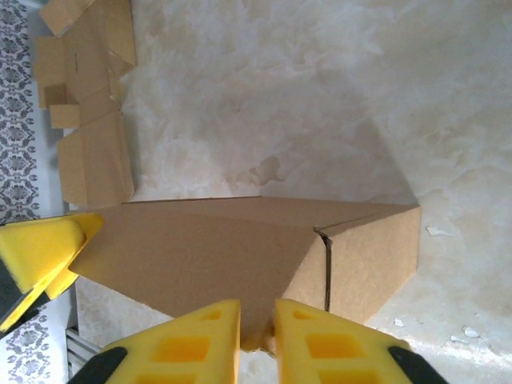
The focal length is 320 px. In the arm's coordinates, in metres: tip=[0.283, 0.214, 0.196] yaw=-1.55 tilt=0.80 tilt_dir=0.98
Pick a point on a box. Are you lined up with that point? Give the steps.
Box: at (201, 249)
Where the gripper would land if lowered straight down: (324, 282)
Offset right in the picture ≈ -0.053 m
Offset up in the picture ≈ 0.009 m
Picture right, in the arm's axes = (cos(yaw), sin(yaw)) = (cos(-1.55), sin(-1.55)) = (0.021, -1.000)
Picture up, in the arm's axes = (-sin(yaw), cos(yaw)) = (1.000, 0.021)
Move = offset right · picture right + offset up · picture up = -0.053 · (0.021, -1.000) + 0.009 · (1.000, 0.021) = (0.008, 0.053) m
Goal = tip + move = (0.283, 0.214) + (0.008, 0.053) = (0.291, 0.267) m
Distance to move = √(0.008² + 0.053²) = 0.054 m
Lined up (within 0.02 m)? 0.054 ≥ 0.02, so no
